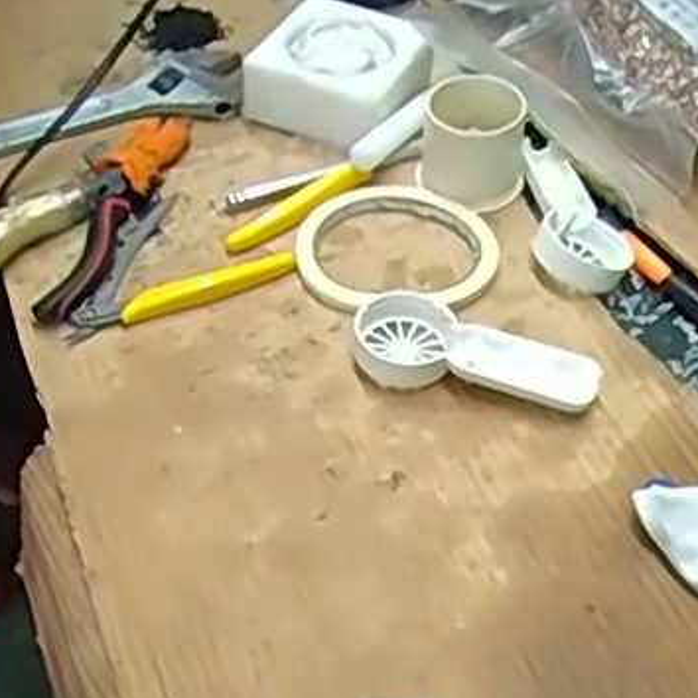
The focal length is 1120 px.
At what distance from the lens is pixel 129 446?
49.2 centimetres

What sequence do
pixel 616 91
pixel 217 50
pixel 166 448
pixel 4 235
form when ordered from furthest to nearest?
1. pixel 217 50
2. pixel 616 91
3. pixel 4 235
4. pixel 166 448

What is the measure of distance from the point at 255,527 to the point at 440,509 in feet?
0.260

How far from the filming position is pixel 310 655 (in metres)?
0.432

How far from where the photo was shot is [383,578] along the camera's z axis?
0.453 m

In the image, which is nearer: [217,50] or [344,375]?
[344,375]

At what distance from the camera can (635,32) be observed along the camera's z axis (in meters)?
0.621

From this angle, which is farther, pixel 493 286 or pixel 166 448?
pixel 493 286

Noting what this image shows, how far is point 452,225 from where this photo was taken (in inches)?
22.95

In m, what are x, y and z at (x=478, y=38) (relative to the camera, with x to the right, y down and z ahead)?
(0.072, -0.175, 0.641)

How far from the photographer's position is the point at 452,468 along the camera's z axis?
48.6cm

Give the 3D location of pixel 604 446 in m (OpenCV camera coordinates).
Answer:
(0.112, 0.043, 0.496)

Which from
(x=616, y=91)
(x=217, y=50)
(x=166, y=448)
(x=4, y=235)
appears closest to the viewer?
(x=166, y=448)

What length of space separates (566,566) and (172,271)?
244mm

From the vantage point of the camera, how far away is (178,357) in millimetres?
527

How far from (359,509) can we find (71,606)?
0.127 metres

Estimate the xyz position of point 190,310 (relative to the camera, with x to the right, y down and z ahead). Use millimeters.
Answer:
(-78, -19, 545)

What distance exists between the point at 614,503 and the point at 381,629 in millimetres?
114

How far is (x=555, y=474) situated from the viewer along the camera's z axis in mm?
483

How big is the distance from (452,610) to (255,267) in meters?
0.208

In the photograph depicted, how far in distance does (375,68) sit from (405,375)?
0.199m

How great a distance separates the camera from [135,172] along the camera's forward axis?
1.956ft
